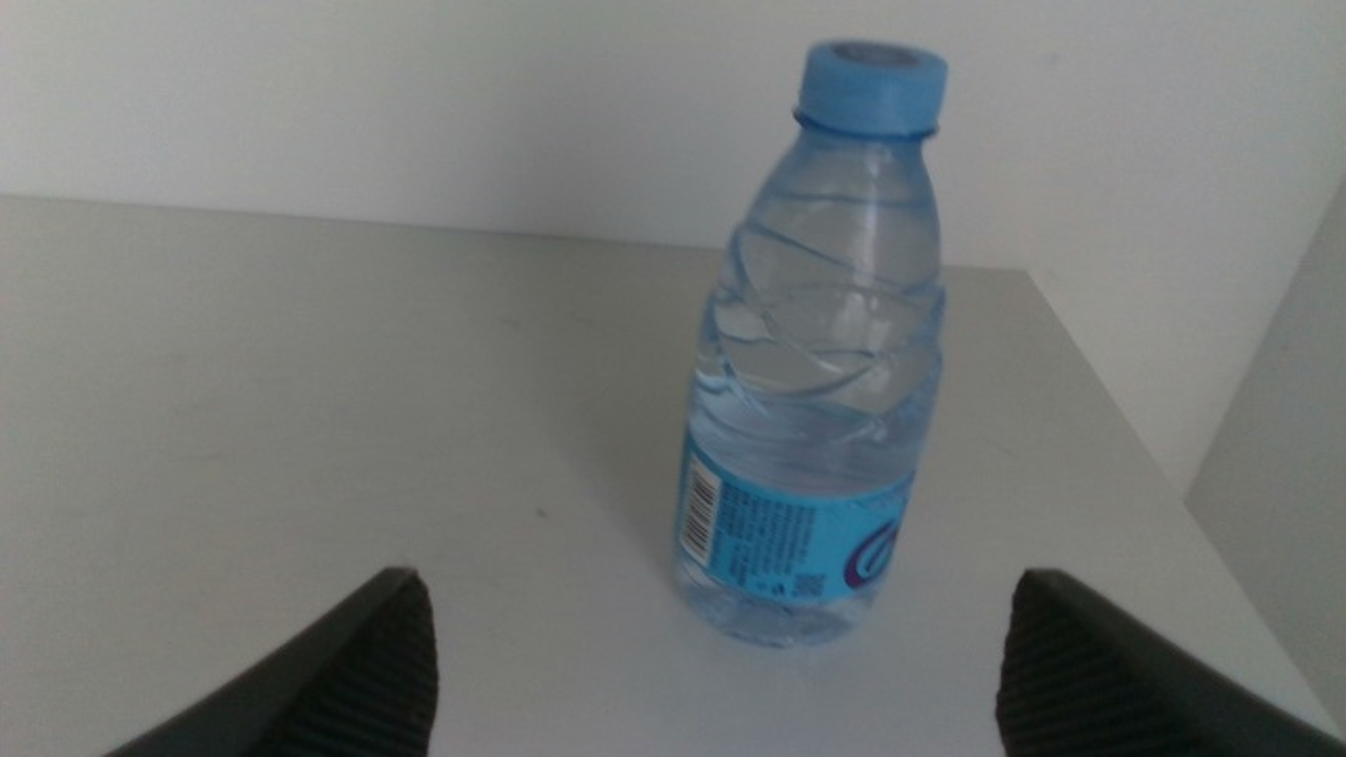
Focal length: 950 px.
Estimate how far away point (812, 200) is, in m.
0.210
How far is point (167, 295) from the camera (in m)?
0.415
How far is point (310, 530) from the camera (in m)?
0.303
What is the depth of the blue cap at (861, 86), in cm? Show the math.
True size ~ 3.0 cm
Edges: (804, 78), (941, 99)
Size in pixels = sqrt((941 - 804)**2 + (99 - 78)**2) = 139 px
Distance = focal length * true size / size in pixels = 950 * 3.0 / 139 = 20.5 cm
